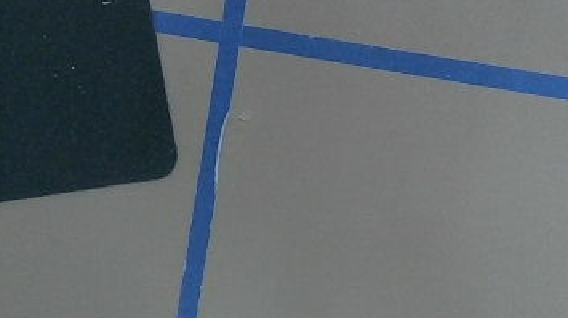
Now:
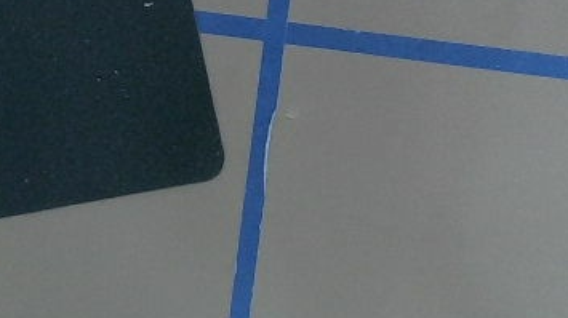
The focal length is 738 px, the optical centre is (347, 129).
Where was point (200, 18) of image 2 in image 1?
[157, 17]
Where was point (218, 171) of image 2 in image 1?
[170, 170]
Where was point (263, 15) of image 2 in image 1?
[219, 17]
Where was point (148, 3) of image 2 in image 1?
[105, 2]
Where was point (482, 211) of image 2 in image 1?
[428, 218]
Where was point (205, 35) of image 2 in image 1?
[161, 35]
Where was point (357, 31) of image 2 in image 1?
[311, 36]
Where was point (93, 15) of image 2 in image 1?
[51, 11]
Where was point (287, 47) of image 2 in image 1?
[242, 49]
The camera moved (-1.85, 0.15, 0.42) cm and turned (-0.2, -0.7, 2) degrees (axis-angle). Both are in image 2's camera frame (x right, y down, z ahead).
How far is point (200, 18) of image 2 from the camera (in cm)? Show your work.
In image 1: (157, 17)
Lens distortion: small
Without the rotation = (157, 17) rotated by (0.2, 0.7, -2) degrees = (163, 21)
Shift in x = 163 − 200 = -37 px
Pixels from centre = 163 − 347 = -184 px
Depth = (focal length × move right − pixels from centre × move ahead) ÷ shift = (738 × (-1.85) − (-184) × 0.42) ÷ (-37) = (-1365.3 − (-77.28)) ÷ (-37) = -1288.02 ÷ (-37) = 34.8 cm
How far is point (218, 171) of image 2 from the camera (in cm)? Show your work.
In image 1: (170, 170)
Lens distortion: small
Without the rotation = (170, 170) rotated by (0.2, 0.7, -2) degrees = (181, 173)
Shift in x = 181 − 218 = -37 px
Pixels from centre = 181 − 347 = -166 px
Depth = (focal length × move right − pixels from centre × move ahead) ÷ shift = (738 × (-1.85) − (-166) × 0.42) ÷ (-37) = (-1365.3 − (-69.72)) ÷ (-37) = -1295.58 ÷ (-37) = 35.0 cm
